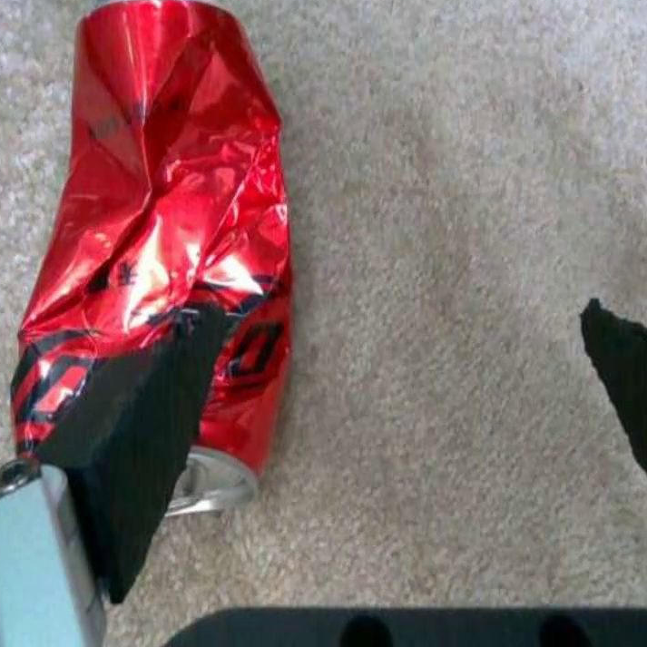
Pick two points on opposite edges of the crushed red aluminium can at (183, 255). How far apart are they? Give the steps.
Physical size ≈ 7.8 cm
Edges: (54, 231), (290, 276)
Apparent size = √((290 − 54)² + (276 − 231)²) = 240 px
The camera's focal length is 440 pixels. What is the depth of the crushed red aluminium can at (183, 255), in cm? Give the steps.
Distance = focal length × physical size ÷ apparent size = 440 × 7.8 ÷ 240 = 14.3 cm
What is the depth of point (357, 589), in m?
0.16
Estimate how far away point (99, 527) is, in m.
0.07
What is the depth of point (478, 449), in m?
0.19
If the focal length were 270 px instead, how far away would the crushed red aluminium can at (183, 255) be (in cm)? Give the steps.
Distance = focal length × physical size ÷ apparent size = 270 × 7.8 ÷ 240 = 8.8 cm
